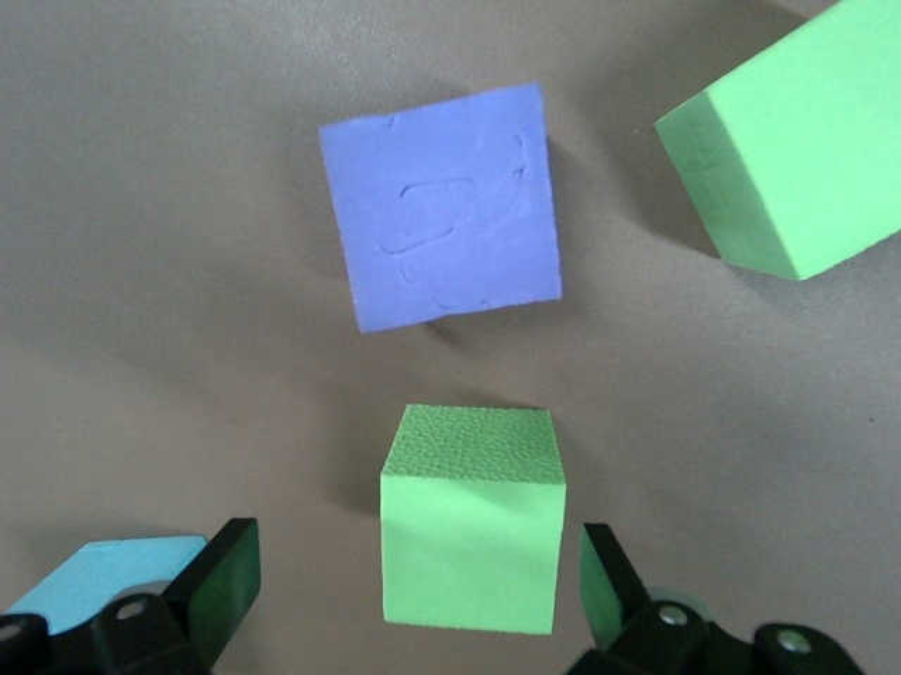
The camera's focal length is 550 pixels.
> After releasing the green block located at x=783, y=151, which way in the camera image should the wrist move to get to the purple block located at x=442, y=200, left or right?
left
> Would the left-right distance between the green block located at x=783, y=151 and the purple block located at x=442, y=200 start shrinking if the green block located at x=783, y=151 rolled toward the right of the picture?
no
